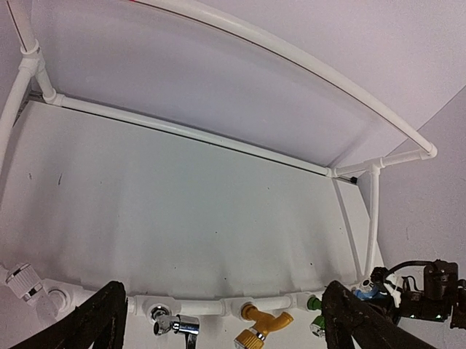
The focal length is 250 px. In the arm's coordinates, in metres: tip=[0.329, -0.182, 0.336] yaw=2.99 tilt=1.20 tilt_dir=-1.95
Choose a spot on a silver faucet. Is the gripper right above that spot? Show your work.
Silver faucet: pixel (183, 325)
Where the gripper would land: (122, 320)
Gap right in the image ≈ 0.070 m
Gap up in the image ≈ 0.001 m
Image right, in the arm's axes = (cos(yaw), sin(yaw)) = (cos(2.99), sin(2.99)) = (-0.989, 0.151)
Image up, in the arm's axes = (-sin(yaw), cos(yaw)) = (-0.151, -0.989)
Move = gap right × image right + gap up × image up = 0.070 × (-0.989, 0.151) + 0.001 × (-0.151, -0.989) = (-0.069, 0.010) m
Target = tip + move = (0.329, -0.182) + (-0.069, 0.010) = (0.260, -0.172) m
Length of the move = √((-0.069)² + 0.010²) = 0.070 m
Lined up (within 0.02 m)? 0.070 ≥ 0.02, so no
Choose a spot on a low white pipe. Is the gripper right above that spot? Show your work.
Low white pipe: pixel (193, 10)
Where the gripper would land: (122, 320)
Gap right in the image ≈ -0.052 m (as if seen from straight overhead; perspective puts the point's pixel right of the landing spot)
Gap up in the image ≈ 0.266 m
Image right, in the arm's axes = (cos(yaw), sin(yaw)) = (cos(2.99), sin(2.99)) = (-0.989, 0.151)
Image up, in the arm's axes = (-sin(yaw), cos(yaw)) = (-0.151, -0.989)
Move = gap right × image right + gap up × image up = -0.052 × (-0.989, 0.151) + 0.266 × (-0.151, -0.989) = (0.011, -0.271) m
Target = tip + move = (0.329, -0.182) + (0.011, -0.271) = (0.340, -0.453) m
Length of the move = √(0.011² + (-0.271)²) = 0.271 m
Lined up (within 0.02 m)? 0.271 ≥ 0.02, so no
